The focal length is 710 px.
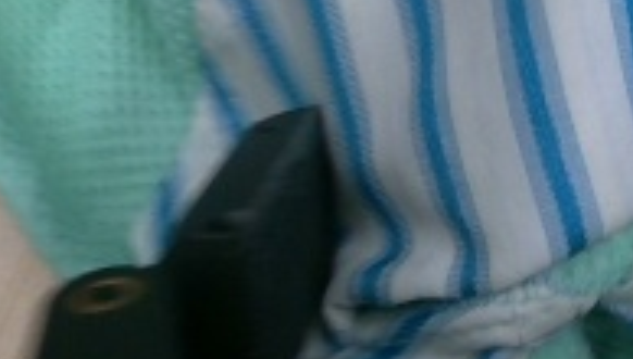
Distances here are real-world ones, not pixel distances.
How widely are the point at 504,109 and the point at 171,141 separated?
4.8 cm

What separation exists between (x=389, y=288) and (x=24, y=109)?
0.230 ft

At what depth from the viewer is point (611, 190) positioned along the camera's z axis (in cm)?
8.1

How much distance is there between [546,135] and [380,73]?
0.072ft

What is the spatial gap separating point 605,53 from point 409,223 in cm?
3.2

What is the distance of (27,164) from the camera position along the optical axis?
126 millimetres

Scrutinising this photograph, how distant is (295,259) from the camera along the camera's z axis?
8.2 cm

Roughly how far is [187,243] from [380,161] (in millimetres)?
29

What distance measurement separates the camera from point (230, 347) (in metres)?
0.07

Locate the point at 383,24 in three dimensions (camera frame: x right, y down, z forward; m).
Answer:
(0.008, -0.019, 0.086)

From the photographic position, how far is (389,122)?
0.290ft

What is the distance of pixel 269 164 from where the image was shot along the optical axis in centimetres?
8.2

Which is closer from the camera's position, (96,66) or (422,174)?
(422,174)

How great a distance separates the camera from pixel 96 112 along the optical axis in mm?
108

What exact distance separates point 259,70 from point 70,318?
0.04m

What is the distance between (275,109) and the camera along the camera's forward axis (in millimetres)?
98

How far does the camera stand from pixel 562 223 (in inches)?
3.24

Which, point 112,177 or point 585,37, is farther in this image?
point 112,177

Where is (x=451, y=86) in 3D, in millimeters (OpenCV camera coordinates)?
(16, -11, 84)

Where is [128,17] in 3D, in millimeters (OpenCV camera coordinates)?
(-27, -24, 108)

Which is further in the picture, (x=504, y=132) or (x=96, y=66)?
(x=96, y=66)
